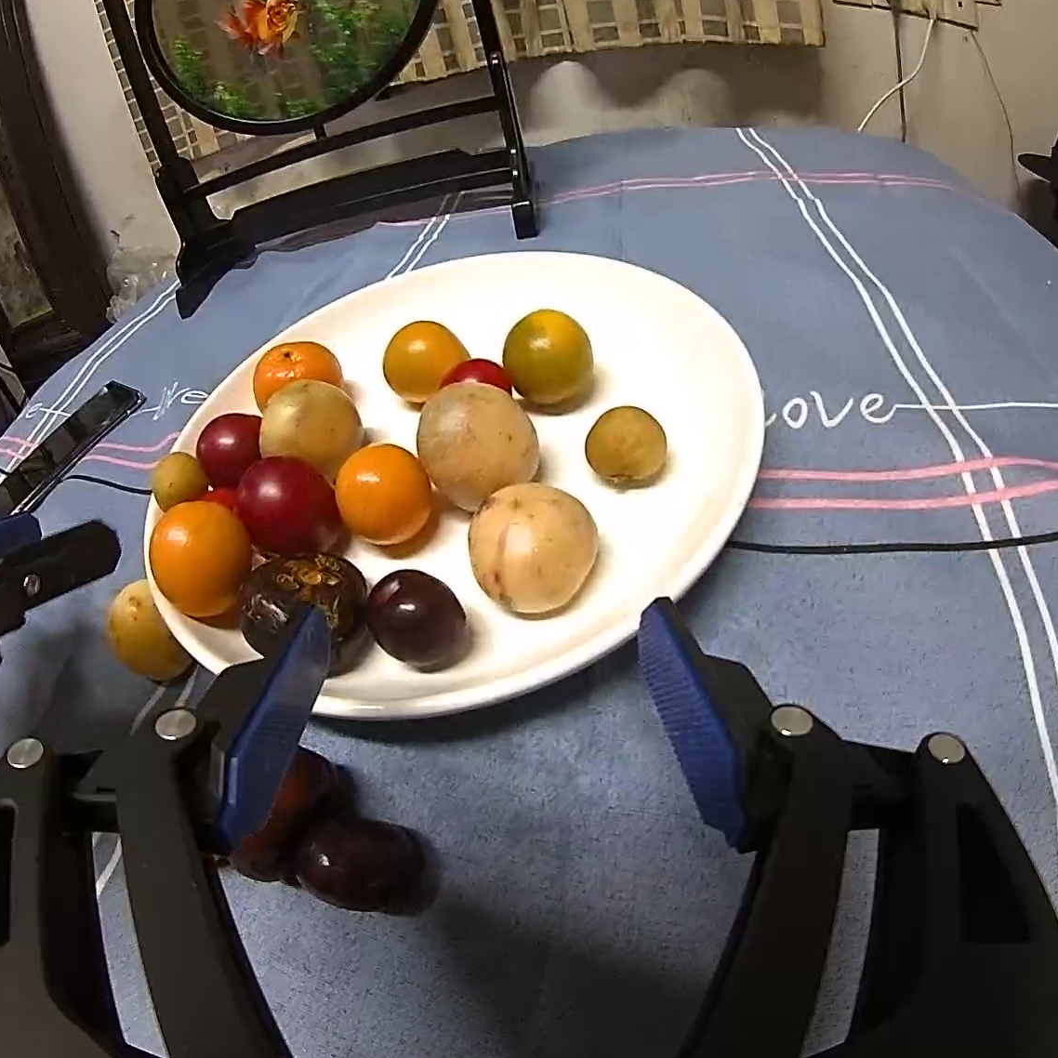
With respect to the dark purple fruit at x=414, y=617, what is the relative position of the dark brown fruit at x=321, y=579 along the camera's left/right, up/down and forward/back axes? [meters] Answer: 0.031m to the left, then 0.006m up, then 0.018m forward
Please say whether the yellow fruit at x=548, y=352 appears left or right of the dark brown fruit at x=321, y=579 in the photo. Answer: right
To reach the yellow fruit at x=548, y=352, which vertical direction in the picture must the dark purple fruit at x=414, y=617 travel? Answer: up
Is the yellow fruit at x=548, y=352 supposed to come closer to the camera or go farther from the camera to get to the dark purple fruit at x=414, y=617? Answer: closer
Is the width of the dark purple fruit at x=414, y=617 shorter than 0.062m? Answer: yes
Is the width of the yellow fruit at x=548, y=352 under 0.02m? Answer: no
